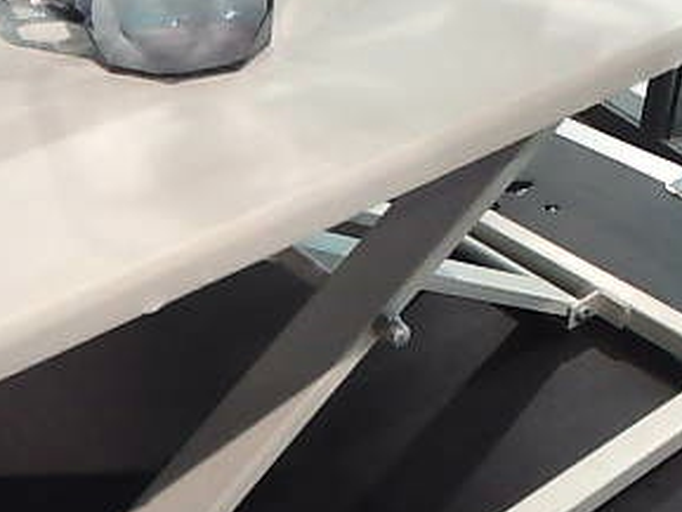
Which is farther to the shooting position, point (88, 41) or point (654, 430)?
point (654, 430)

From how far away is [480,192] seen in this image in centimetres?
48.0

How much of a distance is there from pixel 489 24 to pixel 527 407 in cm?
34.7

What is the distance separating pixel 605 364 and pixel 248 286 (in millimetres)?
252

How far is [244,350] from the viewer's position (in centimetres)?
72.1

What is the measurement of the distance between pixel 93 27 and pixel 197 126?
0.209ft

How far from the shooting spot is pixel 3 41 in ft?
1.268

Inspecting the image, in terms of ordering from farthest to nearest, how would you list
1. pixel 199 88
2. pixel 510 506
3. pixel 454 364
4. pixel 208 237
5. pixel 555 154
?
pixel 555 154
pixel 454 364
pixel 510 506
pixel 199 88
pixel 208 237

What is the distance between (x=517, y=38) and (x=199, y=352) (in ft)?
1.326

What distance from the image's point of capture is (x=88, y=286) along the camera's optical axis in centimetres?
26.3

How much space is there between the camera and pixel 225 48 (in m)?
0.358

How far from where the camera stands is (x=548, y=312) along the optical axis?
0.741 metres

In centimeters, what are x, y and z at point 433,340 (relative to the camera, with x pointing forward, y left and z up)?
(73.5, -6.2, -5.7)

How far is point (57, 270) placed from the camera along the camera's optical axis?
0.878 ft

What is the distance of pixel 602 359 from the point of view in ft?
2.372

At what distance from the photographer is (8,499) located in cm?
61.8

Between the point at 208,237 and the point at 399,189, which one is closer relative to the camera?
the point at 208,237

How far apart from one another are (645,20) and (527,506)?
1.020 feet

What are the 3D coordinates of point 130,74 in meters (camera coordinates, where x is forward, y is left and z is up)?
(0.361, 0.072, 0.062)

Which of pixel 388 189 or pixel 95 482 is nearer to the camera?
pixel 388 189

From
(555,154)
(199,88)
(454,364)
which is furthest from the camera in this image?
(555,154)

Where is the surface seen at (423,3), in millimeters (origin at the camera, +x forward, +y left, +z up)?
(409, -31, 96)

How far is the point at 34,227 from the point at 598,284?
0.553 metres
